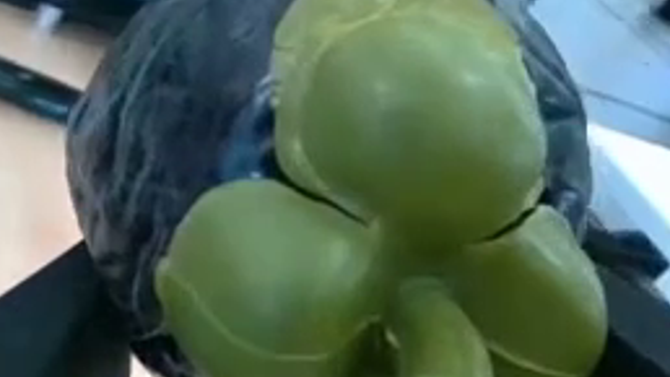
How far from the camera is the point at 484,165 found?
0.071 meters

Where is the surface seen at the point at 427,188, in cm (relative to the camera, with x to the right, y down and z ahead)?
(0.7, 0.0, 7.1)

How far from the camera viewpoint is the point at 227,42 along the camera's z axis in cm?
8.3

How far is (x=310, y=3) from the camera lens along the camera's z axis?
8.1cm

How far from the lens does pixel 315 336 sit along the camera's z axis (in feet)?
0.239

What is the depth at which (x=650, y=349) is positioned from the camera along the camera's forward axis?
0.077 m

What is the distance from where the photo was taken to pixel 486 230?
74 mm

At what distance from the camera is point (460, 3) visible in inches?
3.12

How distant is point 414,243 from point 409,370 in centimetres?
1.1

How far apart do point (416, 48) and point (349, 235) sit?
0.056 feet

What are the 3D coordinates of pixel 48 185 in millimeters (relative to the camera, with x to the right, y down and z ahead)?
(-136, -1, 388)

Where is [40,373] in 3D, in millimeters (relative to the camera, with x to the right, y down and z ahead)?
(-24, 15, 67)

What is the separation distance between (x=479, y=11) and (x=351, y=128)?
1.8 cm

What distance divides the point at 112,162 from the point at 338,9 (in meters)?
0.029

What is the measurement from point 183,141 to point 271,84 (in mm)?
12

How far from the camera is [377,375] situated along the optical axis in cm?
8.0

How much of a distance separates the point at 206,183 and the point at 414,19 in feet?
0.081

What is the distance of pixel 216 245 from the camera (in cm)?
7.4
